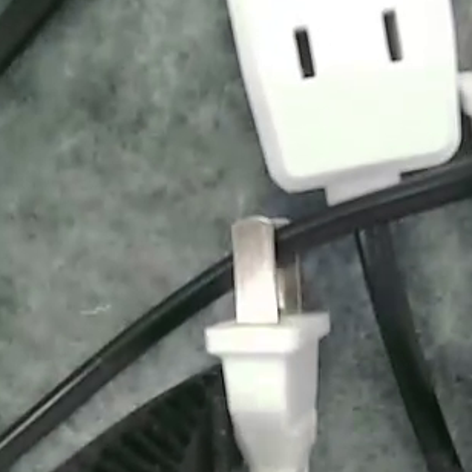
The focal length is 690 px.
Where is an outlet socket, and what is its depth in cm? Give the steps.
Position in the image: (327, 22)
Opposite edges: (235, 42), (451, 8)
Apparent size = √((451 − 235)² + (42 − 8)²) = 219 px
Physical size ≈ 3.0 cm
Depth = focal length × physical size / apparent size = 690 × 3.0 / 219 = 9.5 cm
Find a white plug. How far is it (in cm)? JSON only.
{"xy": [270, 360], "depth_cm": 10.6}
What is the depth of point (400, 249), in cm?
11.8
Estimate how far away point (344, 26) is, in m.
0.09
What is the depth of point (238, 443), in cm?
11.5
